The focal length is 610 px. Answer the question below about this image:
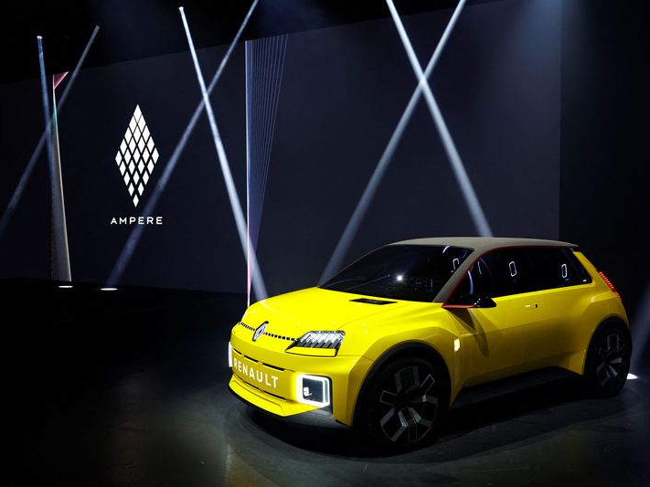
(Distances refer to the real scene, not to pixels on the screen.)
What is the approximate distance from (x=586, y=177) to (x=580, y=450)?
4841 millimetres

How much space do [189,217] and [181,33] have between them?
133 inches

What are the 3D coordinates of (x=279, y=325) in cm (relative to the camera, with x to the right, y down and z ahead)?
(-31, 55, 403)

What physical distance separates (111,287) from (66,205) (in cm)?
231

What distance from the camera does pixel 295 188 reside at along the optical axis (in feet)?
33.5

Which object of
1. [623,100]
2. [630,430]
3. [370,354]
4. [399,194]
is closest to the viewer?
[370,354]

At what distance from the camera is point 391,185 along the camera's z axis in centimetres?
926

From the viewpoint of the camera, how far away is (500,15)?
329 inches

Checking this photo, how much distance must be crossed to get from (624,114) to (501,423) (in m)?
4.94

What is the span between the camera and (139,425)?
4.38 meters

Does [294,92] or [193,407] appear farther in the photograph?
[294,92]

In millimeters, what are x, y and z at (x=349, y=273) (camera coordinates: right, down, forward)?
(209, 256, 5148)

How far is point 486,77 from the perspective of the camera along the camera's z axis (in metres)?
8.50

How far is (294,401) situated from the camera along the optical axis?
375cm

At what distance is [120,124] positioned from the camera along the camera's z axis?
1249 cm

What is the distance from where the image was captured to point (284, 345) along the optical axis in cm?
385

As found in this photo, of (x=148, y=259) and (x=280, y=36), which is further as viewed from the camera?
(x=148, y=259)

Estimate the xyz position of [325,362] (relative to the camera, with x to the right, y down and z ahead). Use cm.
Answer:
(0, 72, 365)

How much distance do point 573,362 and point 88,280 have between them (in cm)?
1092

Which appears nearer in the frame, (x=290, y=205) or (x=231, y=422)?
(x=231, y=422)

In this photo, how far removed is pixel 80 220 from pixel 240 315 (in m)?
5.89

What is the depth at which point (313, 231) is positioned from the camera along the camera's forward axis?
33.0 feet

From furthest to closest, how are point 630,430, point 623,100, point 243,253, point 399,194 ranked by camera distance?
point 243,253 → point 399,194 → point 623,100 → point 630,430
